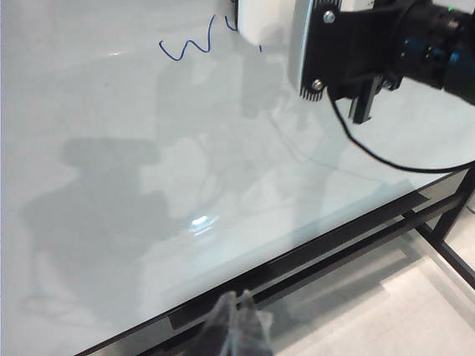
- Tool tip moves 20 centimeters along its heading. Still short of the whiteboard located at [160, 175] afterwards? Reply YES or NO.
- YES.
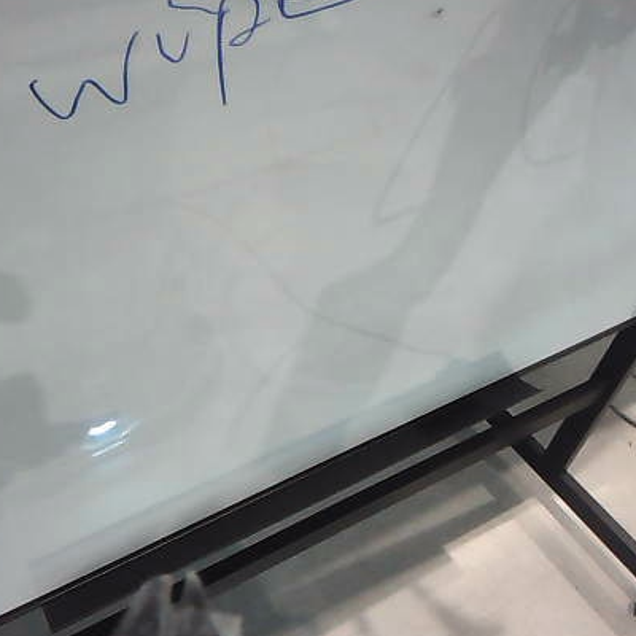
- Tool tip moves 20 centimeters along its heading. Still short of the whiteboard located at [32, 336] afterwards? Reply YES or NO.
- YES.
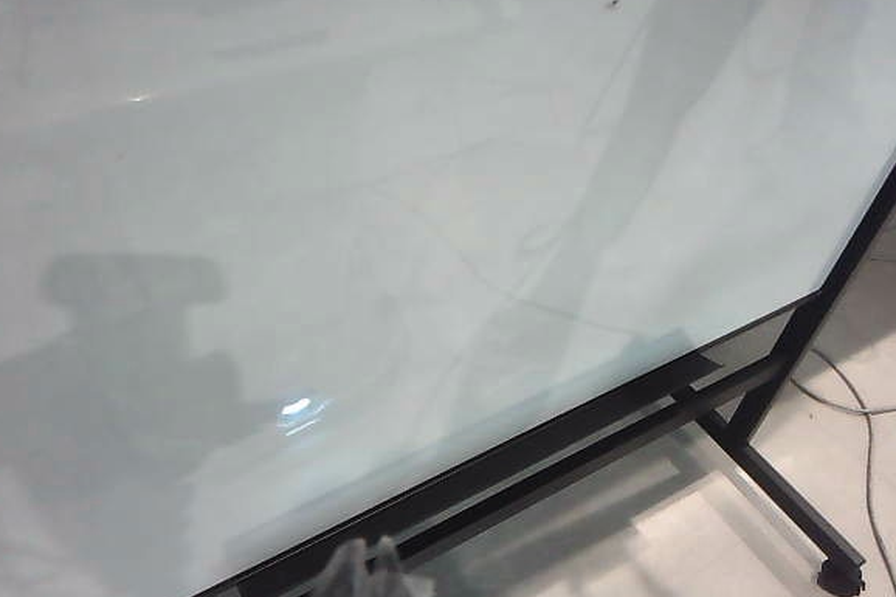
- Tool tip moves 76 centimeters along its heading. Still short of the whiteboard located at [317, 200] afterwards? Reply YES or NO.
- NO.
